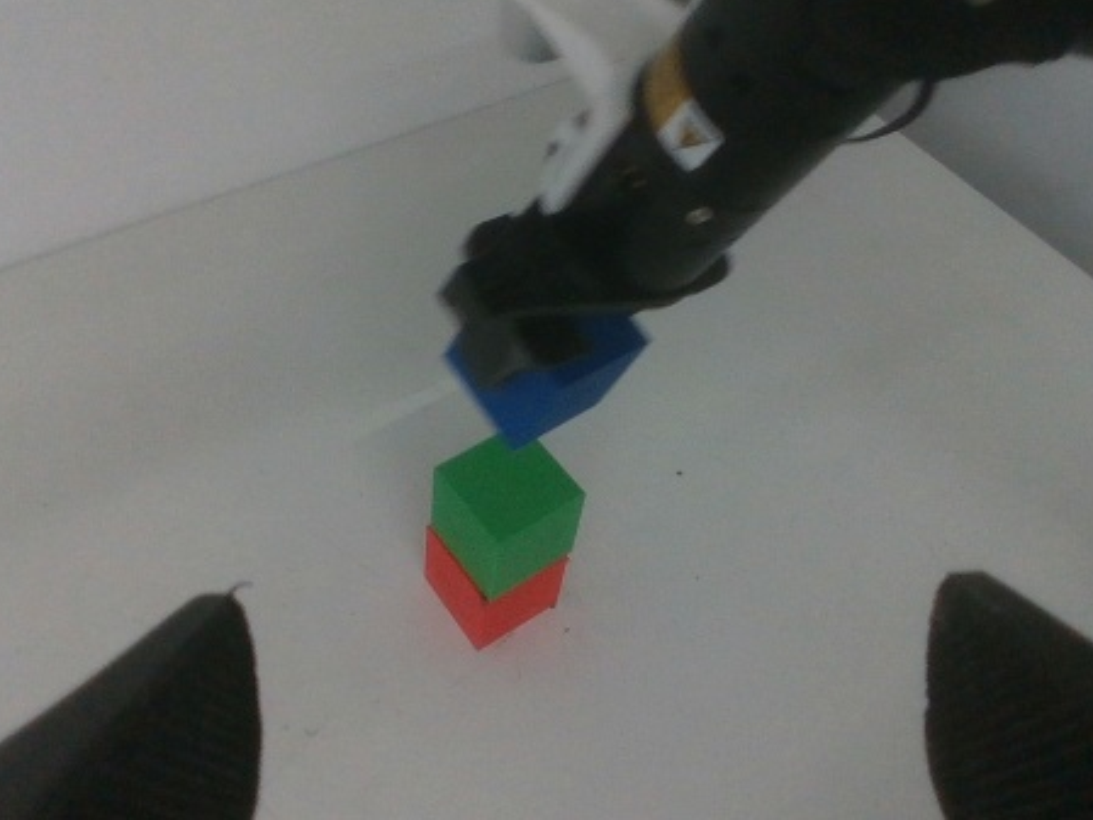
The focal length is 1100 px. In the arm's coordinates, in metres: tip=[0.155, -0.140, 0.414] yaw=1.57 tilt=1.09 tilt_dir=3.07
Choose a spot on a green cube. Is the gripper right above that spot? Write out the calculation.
Green cube: at (502, 500)
Where the gripper would land: below the picture
Gap right in the picture ≈ 0.007 m
Gap up in the picture ≈ 0.220 m
Picture right, in the arm's axes = (cos(yaw), sin(yaw)) = (cos(1.57), sin(1.57)) = (0.001, 1.000)
Picture up, in the arm's axes = (-sin(yaw), cos(yaw)) = (-1.000, 0.001)
Move = gap right × picture right + gap up × picture up = 0.007 × (0.001, 1.000) + 0.220 × (-1.000, 0.001) = (-0.220, 0.007) m
Goal = tip + move = (0.155, -0.140) + (-0.220, 0.007) = (-0.065, -0.133) m
Distance to move = √((-0.220)² + 0.007²) = 0.220 m
Lined up (within 0.02 m)? 0.220 ≥ 0.02, so no
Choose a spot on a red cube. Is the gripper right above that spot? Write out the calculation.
Red cube: at (488, 616)
Where the gripper would land: below the picture
Gap right in the picture ≈ 0.004 m
Gap up in the picture ≈ 0.200 m
Picture right, in the arm's axes = (cos(yaw), sin(yaw)) = (cos(1.57), sin(1.57)) = (0.001, 1.000)
Picture up, in the arm's axes = (-sin(yaw), cos(yaw)) = (-1.000, 0.001)
Move = gap right × picture right + gap up × picture up = 0.004 × (0.001, 1.000) + 0.200 × (-1.000, 0.001) = (-0.200, 0.004) m
Goal = tip + move = (0.155, -0.140) + (-0.200, 0.004) = (-0.045, -0.136) m
Distance to move = √((-0.200)² + 0.004²) = 0.200 m
Lined up (within 0.02 m)? 0.200 ≥ 0.02, so no
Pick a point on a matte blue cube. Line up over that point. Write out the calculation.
Matte blue cube: at (541, 397)
Where the gripper would land: below the picture
Gap right in the picture ≈ 0.013 m
Gap up in the picture ≈ 0.183 m
Picture right, in the arm's axes = (cos(yaw), sin(yaw)) = (cos(1.57), sin(1.57)) = (0.001, 1.000)
Picture up, in the arm's axes = (-sin(yaw), cos(yaw)) = (-1.000, 0.001)
Move = gap right × picture right + gap up × picture up = 0.013 × (0.001, 1.000) + 0.183 × (-1.000, 0.001) = (-0.183, 0.013) m
Goal = tip + move = (0.155, -0.140) + (-0.183, 0.013) = (-0.028, -0.127) m
Distance to move = √((-0.183)² + 0.013²) = 0.183 m
Lined up to begin with (within 0.02 m)? 0.183 ≥ 0.02, so no
